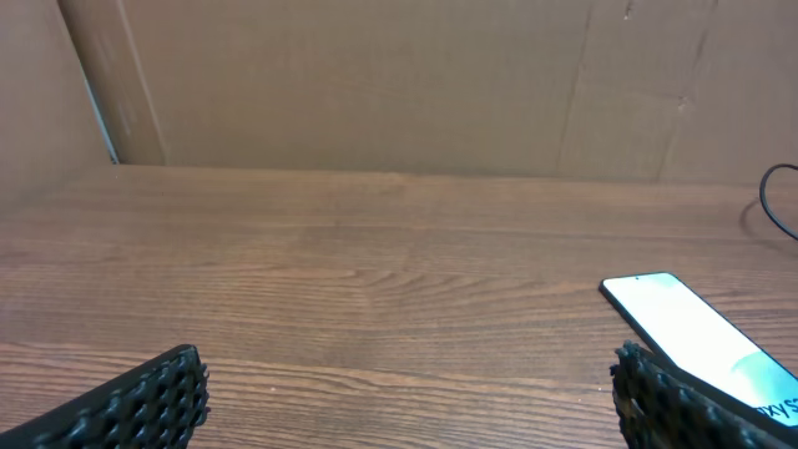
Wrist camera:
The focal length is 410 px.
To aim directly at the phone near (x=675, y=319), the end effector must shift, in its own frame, down.
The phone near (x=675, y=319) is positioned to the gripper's right.
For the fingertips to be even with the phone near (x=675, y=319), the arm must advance 193 millimeters.
